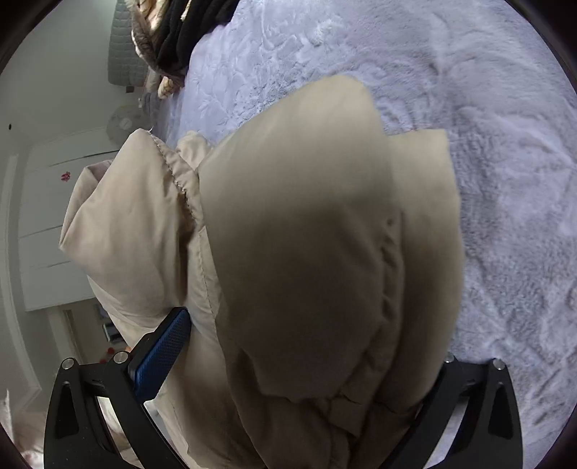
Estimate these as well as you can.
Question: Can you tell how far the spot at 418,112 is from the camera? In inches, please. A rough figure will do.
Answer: 3

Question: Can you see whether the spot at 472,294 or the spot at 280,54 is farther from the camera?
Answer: spot at 280,54

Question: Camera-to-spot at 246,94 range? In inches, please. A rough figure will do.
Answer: 7

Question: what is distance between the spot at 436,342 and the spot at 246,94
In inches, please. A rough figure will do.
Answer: 10

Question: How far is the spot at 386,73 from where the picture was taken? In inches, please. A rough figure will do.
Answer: 3

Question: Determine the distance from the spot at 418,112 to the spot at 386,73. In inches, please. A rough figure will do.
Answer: 1

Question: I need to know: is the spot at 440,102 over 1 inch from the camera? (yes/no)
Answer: yes

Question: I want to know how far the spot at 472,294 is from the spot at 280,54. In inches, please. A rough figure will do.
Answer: 8

